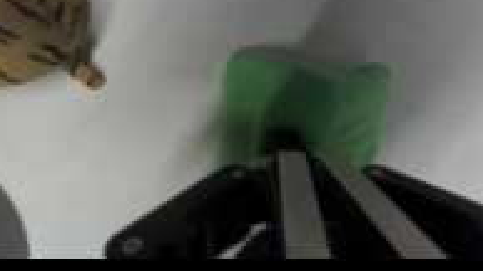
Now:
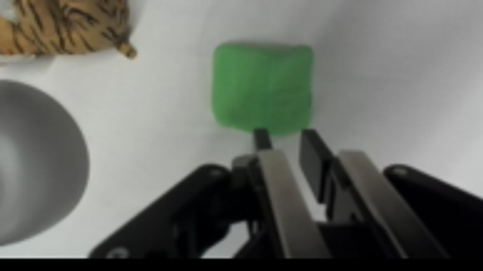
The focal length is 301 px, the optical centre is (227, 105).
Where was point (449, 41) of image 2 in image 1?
out of view
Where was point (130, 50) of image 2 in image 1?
[93, 75]
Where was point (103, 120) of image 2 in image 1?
[50, 187]
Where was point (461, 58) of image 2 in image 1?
out of view
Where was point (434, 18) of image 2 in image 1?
out of view
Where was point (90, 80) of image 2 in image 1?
[26, 124]
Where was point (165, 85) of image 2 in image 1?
[153, 131]
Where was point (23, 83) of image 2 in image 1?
out of view
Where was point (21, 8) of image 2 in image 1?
out of view
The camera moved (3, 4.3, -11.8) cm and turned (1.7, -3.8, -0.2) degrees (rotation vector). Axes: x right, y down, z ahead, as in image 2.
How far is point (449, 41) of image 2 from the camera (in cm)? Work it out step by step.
Match in image 1: out of view, so can't triangulate
Estimated depth ~ 30.3 cm
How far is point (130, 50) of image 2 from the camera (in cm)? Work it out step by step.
Match in image 1: (93, 75)
Lens distortion: small
Corrected for the turn = (93, 75) rotated by (-1.7, 3.8, 0.2) degrees = (117, 84)
Disparity in y = 84 - 50 = 34 px
Pixels from centre = 84 - 105 = -21 px
Depth = (focal length * move down - pixels from centre * move ahead) / disparity = (301 * 4.3 - (-21) * (-11.8)) / 34 = (1294.3 - 247.8) / 34 = 1046.5 / 34 = 30.8 cm
